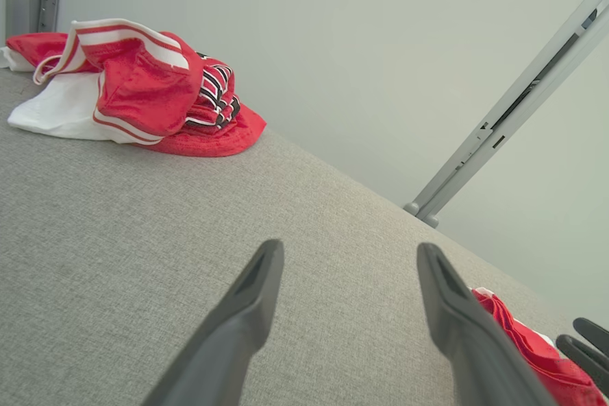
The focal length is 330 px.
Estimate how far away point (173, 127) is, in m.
0.269
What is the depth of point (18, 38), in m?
0.284
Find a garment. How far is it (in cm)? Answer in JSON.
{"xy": [140, 92], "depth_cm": 24.1}
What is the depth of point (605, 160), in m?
0.778
